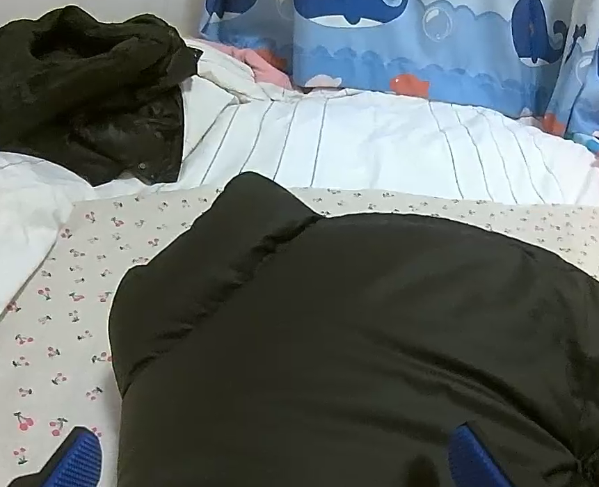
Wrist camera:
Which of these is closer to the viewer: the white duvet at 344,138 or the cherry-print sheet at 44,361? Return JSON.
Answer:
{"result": "cherry-print sheet"}
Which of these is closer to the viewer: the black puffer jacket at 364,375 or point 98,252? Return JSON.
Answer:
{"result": "black puffer jacket at 364,375"}
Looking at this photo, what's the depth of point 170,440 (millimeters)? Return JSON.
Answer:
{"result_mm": 139}
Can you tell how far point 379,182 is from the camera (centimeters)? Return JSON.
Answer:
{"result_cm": 64.5}
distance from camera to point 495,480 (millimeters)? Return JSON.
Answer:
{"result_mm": 76}
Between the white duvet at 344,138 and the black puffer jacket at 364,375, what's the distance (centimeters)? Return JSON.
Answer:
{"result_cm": 64.2}
